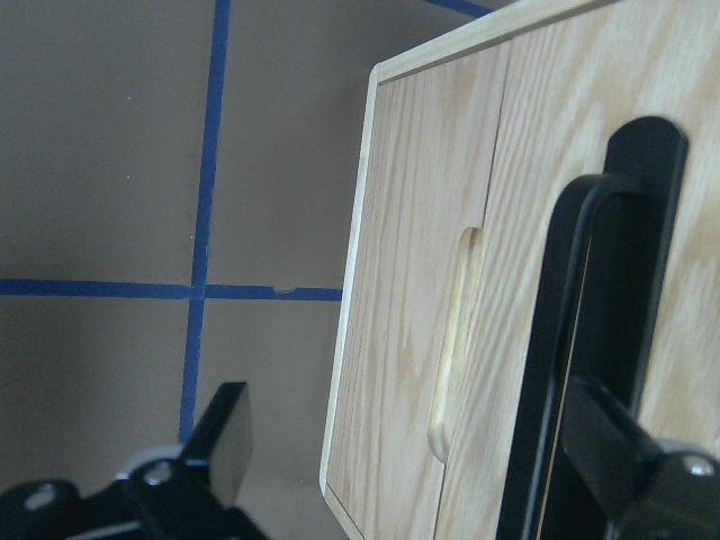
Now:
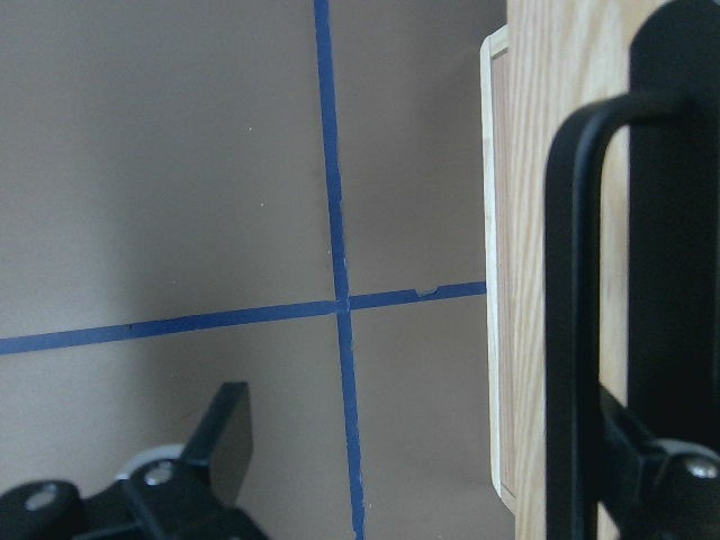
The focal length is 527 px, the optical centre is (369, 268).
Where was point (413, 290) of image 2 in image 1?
[271, 288]
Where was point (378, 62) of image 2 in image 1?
[271, 63]
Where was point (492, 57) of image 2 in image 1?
[378, 83]
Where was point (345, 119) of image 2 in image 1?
[230, 111]
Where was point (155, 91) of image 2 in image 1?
[28, 37]
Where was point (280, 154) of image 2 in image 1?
[157, 131]
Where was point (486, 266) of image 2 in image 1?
[345, 275]
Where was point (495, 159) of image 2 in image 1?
[367, 178]
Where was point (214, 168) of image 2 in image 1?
[81, 130]
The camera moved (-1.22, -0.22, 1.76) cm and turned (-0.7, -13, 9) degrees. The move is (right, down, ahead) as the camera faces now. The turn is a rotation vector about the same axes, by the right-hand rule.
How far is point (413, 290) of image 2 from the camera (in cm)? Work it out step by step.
In image 1: (271, 288)
Lens distortion: small
Without the rotation = (271, 288) rotated by (0.7, 13, -9) degrees = (395, 287)
Disparity in x = 395 - 413 = -18 px
Pixels from centre = 395 - 369 = 26 px
Depth = (focal length × move right - pixels from centre × move ahead) / disparity = (527 × (-1.22) - 26 × 1.76) / (-18) = (-642.94 - 45.76) / (-18) = -688.7 / (-18) = 38.3 cm
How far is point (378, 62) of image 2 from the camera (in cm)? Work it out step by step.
In image 1: (271, 63)
Lens distortion: small
Without the rotation = (271, 63) rotated by (0.7, 13, -9) degrees = (360, 69)
Disparity in x = 360 - 378 = -18 px
Pixels from centre = 360 - 369 = -9 px
Depth = (focal length × move right - pixels from centre × move ahead) / disparity = (527 × (-1.22) - (-9) × 1.76) / (-18) = (-642.94 - (-15.84)) / (-18) = -627.1 / (-18) = 34.8 cm
